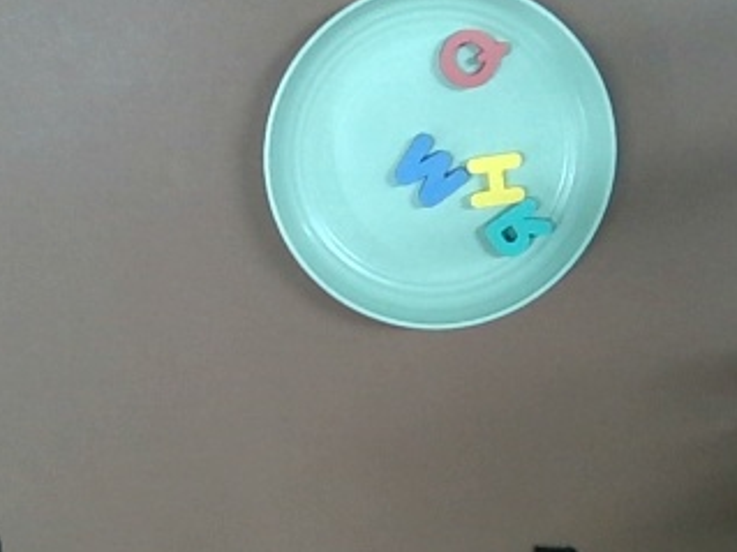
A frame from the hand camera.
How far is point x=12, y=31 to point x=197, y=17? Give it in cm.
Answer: 10.7 cm.
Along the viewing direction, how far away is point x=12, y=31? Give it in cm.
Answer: 50.0 cm.
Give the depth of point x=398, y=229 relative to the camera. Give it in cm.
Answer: 53.7 cm.
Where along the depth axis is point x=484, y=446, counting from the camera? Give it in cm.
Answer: 58.4 cm.
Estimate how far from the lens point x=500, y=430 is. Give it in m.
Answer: 0.582 m.
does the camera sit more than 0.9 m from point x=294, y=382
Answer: No.
